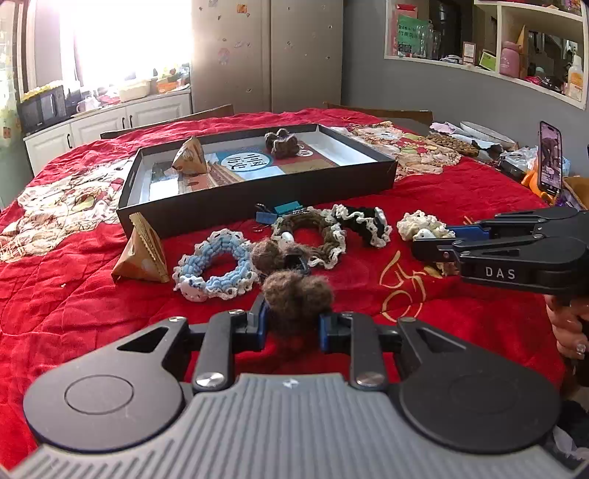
Q1. What distance is there between the spot at (335, 121) and the spot at (88, 87), in mm? Digits only.
A1. 2080

Q2. is the spot at (408, 142) further away than 250 mm from cam
A2. Yes.

Q3. Looking at this photo, what's the depth of the spot at (162, 367), in mm? Digits only.
A3. 61

Q4. In the actual world, the spot at (408, 142) is how far from the spot at (168, 42), in mm? Digits only.
A4. 2121

Q5. Compute the depth of the spot at (168, 42) in camera coordinates. Give it in mm. Digits only.
A5. 1630

